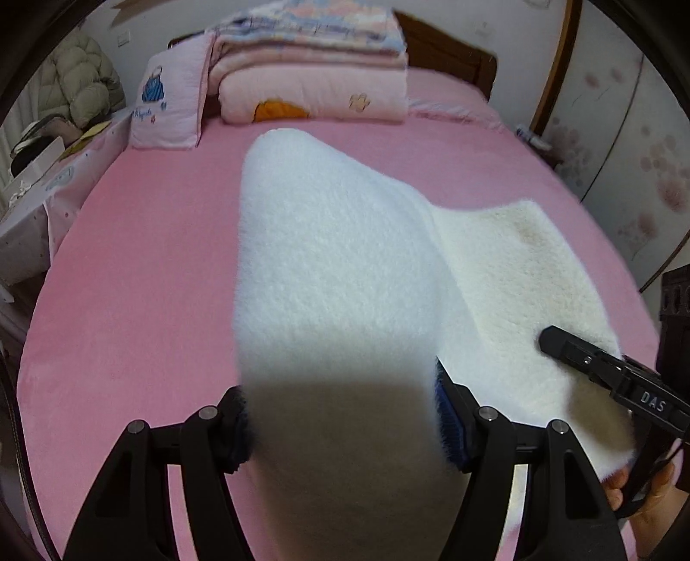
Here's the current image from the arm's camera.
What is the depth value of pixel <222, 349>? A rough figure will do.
30 centimeters
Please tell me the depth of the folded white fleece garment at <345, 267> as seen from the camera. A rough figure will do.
11 centimeters
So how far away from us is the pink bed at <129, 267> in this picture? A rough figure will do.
35 centimeters
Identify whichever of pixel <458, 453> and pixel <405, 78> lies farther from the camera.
Pixel <405, 78>
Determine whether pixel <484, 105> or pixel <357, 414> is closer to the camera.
Pixel <357, 414>
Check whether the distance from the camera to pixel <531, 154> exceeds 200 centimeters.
No
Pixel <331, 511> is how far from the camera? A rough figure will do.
7 centimeters
